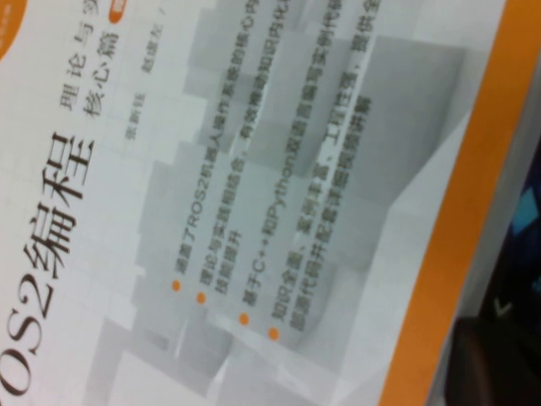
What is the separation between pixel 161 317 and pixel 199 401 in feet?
0.072

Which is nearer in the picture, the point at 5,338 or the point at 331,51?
the point at 331,51

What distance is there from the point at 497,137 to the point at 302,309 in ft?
0.170

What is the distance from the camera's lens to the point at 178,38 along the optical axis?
14.9cm

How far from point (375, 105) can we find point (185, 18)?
56 mm

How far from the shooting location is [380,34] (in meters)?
0.123

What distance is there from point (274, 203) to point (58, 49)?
0.278 feet

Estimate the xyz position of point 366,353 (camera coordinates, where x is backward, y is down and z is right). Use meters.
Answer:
(-0.121, 0.030, 0.019)

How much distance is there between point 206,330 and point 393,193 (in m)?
0.055

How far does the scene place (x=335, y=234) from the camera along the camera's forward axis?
0.410ft

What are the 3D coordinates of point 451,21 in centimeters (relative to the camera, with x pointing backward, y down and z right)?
(-11.6, -3.5, 3.5)

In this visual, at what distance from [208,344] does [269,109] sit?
5.6 centimetres

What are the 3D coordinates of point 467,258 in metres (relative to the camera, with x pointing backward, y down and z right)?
(-0.112, 0.010, 0.036)

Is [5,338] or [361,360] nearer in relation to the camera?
[361,360]

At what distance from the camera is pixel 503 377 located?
9.2 centimetres

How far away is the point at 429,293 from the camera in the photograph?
115mm

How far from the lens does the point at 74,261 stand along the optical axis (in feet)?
0.535

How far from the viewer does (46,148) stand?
6.74 inches

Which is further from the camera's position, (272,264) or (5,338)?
(5,338)

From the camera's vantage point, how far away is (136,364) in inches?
5.92

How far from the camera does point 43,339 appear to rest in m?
0.168
